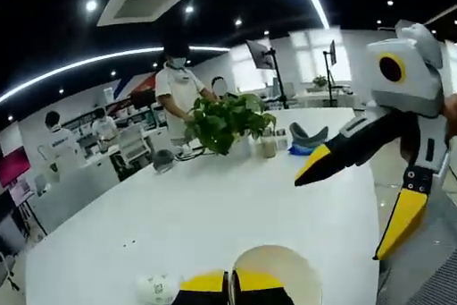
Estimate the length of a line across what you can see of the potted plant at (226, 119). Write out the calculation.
Real size ≈ 32.8 cm
Edge pixels: (193, 136), (262, 101)
Size in the image = sqrt((262 - 193)^2 + (136 - 101)^2) = 77 px
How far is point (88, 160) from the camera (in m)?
2.541
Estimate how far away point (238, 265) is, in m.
0.118
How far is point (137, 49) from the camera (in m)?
3.074
